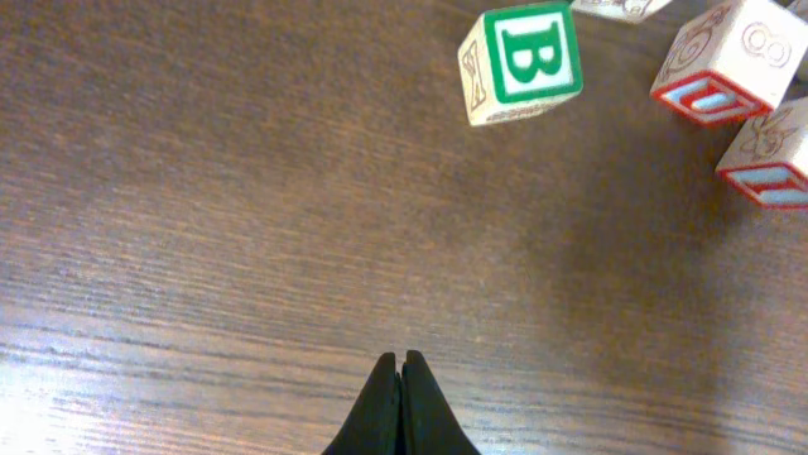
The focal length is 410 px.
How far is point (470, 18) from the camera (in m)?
0.158
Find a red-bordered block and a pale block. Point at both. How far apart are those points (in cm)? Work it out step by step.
Red-bordered block: pixel (705, 96), depth: about 15.1 cm
Pale block: pixel (518, 52), depth: about 12.9 cm
Gap in the image plane: about 7.6 cm
Depth gap = 15.1 - 12.9 = 2.2 cm
Distance = sqrt(gap in the image plane^2 + depth gap^2) = sqrt(7.6^2 + 2.2^2) = 7.9 cm
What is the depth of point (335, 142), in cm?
15.4
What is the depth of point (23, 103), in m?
0.141
